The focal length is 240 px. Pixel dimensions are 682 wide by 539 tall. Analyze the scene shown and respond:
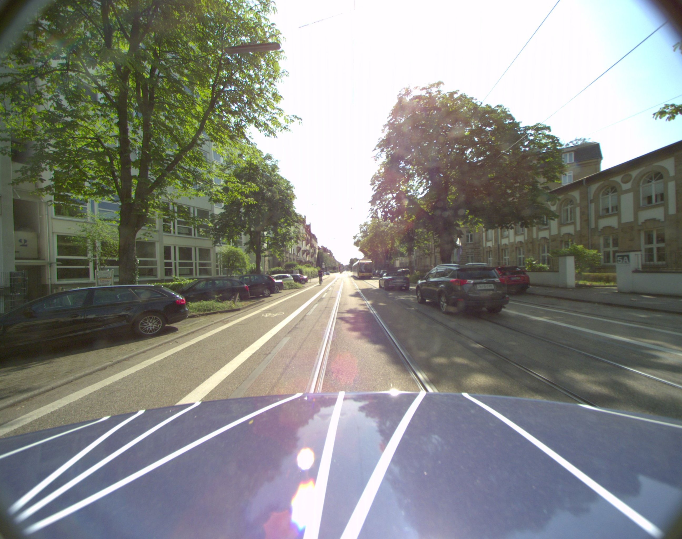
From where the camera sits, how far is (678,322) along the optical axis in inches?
268

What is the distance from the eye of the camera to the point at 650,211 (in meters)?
14.9

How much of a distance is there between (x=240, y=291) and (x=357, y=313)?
22.8 ft

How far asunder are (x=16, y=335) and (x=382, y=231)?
44148 millimetres

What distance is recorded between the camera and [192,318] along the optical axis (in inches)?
352

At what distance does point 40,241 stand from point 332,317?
17.7 m

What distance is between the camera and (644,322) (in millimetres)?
6837

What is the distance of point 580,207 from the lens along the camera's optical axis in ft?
63.1

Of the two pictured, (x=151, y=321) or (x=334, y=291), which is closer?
(x=151, y=321)

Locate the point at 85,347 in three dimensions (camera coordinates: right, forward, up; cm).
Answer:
(-582, 542, -170)

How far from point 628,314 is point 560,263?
7235 mm

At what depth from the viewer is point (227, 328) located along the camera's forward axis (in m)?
7.73

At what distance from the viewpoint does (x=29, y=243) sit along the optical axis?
13205 mm

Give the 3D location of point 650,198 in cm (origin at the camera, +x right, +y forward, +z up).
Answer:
(1925, 1495, 463)

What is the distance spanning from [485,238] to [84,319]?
37395mm

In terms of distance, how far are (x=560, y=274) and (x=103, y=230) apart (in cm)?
2590

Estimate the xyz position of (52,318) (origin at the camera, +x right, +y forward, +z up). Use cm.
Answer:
(-741, 613, -117)

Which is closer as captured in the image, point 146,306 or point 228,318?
point 146,306

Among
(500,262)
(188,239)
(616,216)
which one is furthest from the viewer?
(500,262)

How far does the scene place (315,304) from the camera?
40.9 ft

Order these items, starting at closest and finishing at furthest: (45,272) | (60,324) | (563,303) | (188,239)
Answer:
(60,324) → (563,303) → (45,272) → (188,239)

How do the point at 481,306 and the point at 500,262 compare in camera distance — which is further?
the point at 500,262

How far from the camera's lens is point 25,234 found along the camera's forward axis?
1309 cm
